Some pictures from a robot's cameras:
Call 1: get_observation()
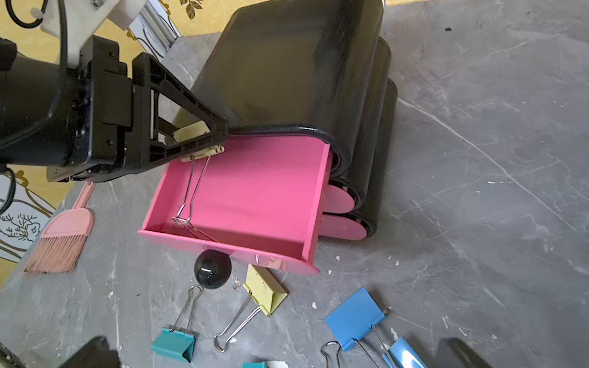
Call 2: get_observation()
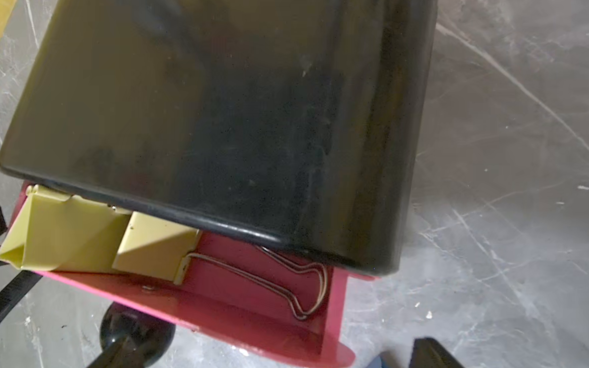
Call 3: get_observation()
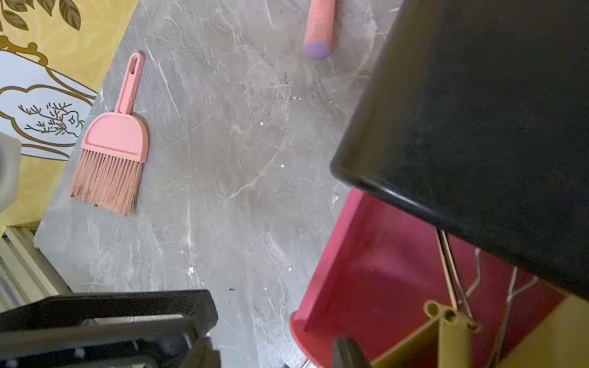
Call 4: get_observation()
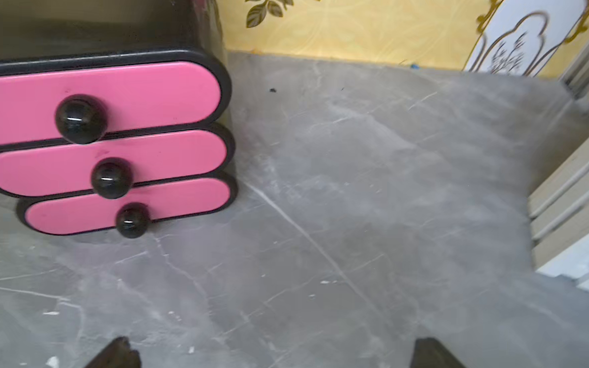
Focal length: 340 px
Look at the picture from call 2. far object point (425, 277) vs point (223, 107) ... point (425, 277)
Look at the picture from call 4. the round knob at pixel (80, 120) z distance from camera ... 0.20 m
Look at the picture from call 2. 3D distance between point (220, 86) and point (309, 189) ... 0.05 m
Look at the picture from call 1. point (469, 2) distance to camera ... 0.55 m
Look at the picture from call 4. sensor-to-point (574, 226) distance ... 0.32 m
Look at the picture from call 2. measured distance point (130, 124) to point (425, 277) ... 0.23 m
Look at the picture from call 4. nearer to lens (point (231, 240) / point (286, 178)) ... point (231, 240)
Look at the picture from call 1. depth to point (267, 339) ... 0.37 m
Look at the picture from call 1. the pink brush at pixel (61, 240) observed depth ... 0.56 m
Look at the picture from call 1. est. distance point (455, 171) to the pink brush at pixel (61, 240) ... 0.62 m
